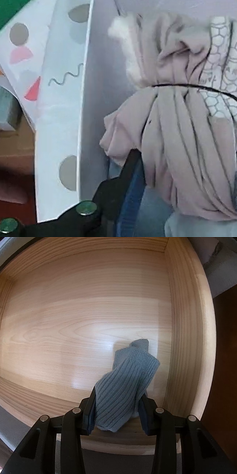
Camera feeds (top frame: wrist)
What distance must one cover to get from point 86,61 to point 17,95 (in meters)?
0.265

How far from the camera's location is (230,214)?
0.342ft

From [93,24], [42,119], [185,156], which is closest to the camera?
[185,156]

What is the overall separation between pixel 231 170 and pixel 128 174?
0.041 meters

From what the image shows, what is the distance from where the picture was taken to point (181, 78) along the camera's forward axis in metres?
0.111

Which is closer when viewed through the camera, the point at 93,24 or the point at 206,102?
the point at 206,102

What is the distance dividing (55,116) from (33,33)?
0.151m

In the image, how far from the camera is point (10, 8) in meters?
0.443

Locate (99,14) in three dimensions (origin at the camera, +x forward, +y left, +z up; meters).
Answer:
(0.178, 0.015, 0.070)

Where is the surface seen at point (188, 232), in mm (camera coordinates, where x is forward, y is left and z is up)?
(123, -31, -57)

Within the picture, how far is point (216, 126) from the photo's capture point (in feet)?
0.337

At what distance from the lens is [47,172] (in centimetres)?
25.7

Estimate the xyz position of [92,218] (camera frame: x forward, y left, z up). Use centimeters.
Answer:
(8.1, 0.9, -3.1)

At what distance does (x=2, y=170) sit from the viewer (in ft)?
2.249

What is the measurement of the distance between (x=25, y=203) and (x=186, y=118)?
76.8cm

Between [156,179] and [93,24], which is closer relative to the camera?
[156,179]

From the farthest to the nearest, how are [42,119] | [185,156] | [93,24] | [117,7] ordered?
[42,119]
[117,7]
[93,24]
[185,156]

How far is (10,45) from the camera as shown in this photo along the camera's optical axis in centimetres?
36.2

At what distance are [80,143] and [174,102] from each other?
0.052 m

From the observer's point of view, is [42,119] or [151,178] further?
[42,119]

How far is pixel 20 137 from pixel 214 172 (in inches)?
20.63

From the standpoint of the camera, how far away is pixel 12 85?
0.375 meters

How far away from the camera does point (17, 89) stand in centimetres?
37.5
